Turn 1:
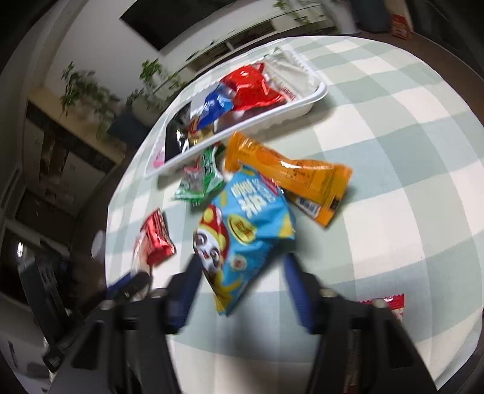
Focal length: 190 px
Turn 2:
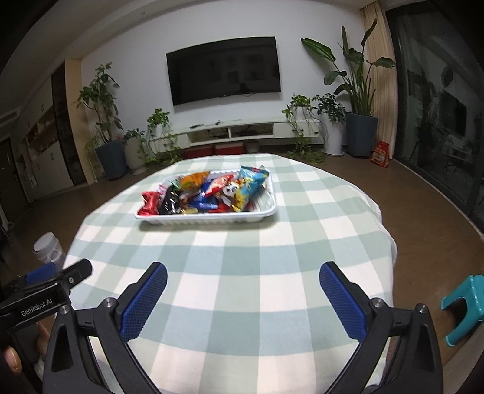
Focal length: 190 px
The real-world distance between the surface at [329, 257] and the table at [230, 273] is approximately 5 inches.
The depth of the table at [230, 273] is 9 inches.
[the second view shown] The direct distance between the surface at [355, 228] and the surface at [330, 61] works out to 107 inches.
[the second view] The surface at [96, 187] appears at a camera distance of 83 inches.
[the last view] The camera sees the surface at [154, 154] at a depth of 83 inches.
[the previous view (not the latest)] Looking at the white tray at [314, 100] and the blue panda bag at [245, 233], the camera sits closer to the blue panda bag.
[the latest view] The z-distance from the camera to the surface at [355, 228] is 11 inches.
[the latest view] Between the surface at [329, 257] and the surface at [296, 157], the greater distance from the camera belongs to the surface at [296, 157].
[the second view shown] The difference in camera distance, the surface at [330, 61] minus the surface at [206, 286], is 59 inches.
